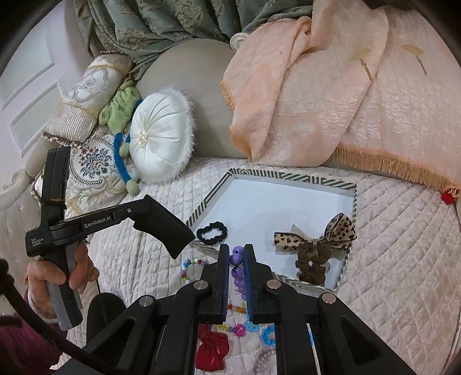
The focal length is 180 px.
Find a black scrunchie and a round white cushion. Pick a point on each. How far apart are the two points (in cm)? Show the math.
Black scrunchie: at (218, 226), depth: about 38.9 cm
Round white cushion: at (162, 124), depth: about 54.5 cm
Gap in the image plane: about 39.2 cm
Depth gap = 54.5 - 38.9 = 15.6 cm
Straight-line distance = sqrt(gap in the image plane^2 + depth gap^2) = sqrt(39.2^2 + 15.6^2) = 42.2 cm
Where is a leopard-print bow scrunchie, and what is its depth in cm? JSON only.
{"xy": [338, 236], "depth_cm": 24.3}
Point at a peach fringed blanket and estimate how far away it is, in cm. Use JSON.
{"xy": [359, 85], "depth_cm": 23.2}
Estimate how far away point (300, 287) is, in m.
0.243
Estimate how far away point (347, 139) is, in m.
0.325
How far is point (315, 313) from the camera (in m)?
0.057
